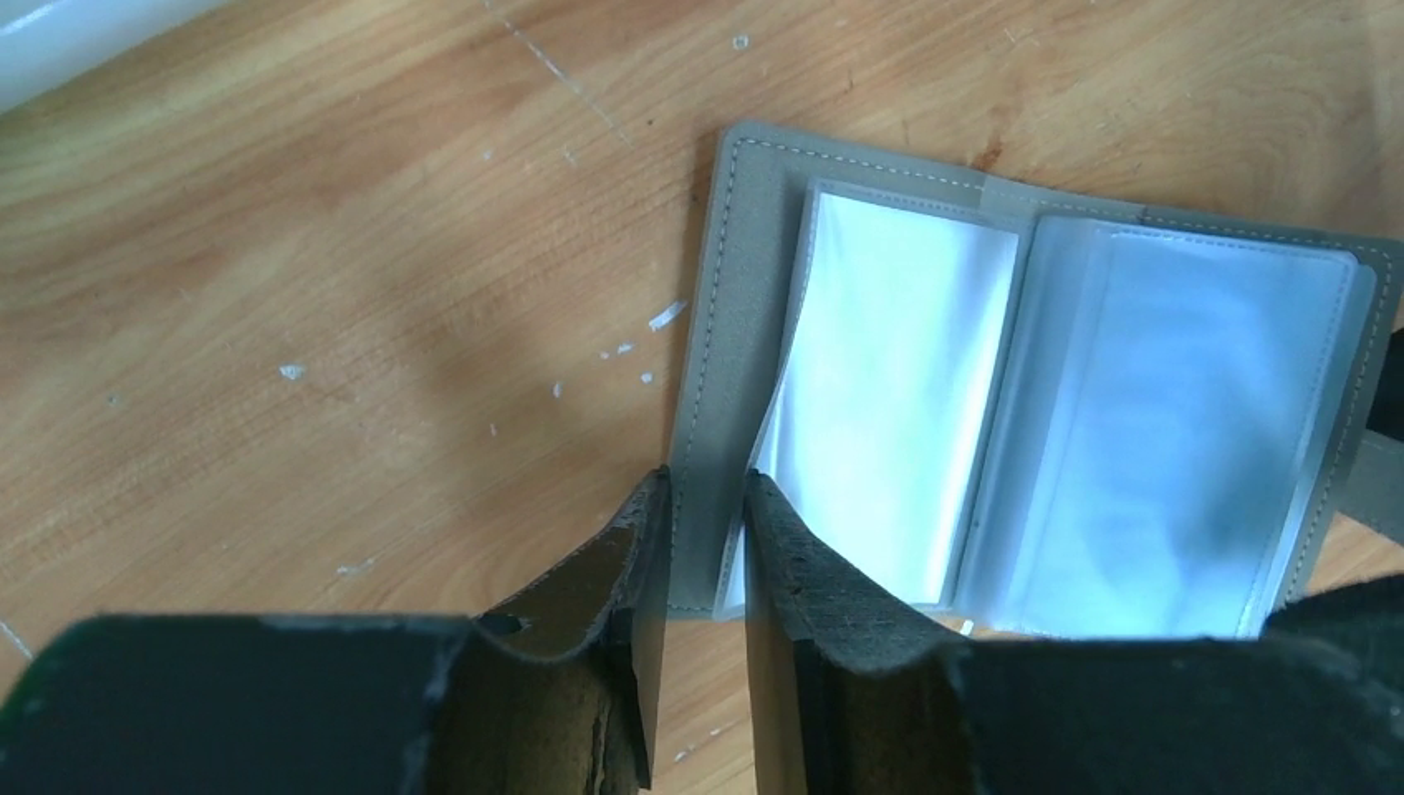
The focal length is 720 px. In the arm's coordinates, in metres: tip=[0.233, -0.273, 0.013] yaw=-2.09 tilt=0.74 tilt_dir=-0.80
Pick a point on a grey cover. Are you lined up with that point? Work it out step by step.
Grey cover: at (772, 158)
Going straight down, the gripper lands at: (704, 483)
Gap right in the picture ≈ 0.012 m
Gap up in the picture ≈ 0.067 m
Picture right, in the arm's axes = (cos(yaw), sin(yaw)) = (cos(-2.09), sin(-2.09)) = (-0.496, -0.868)
Picture up, in the arm's axes = (-sin(yaw), cos(yaw)) = (0.868, -0.496)
Move = gap right * picture right + gap up * picture up = 0.012 * (-0.496, -0.868) + 0.067 * (0.868, -0.496) = (0.052, -0.044) m
Goal = tip + move = (0.233, -0.273) + (0.052, -0.044) = (0.285, -0.317) m
Distance to move = sqrt(0.052^2 + (-0.044)^2) = 0.068 m
Lined up (within 0.02 m)? 0.068 >= 0.02, so no
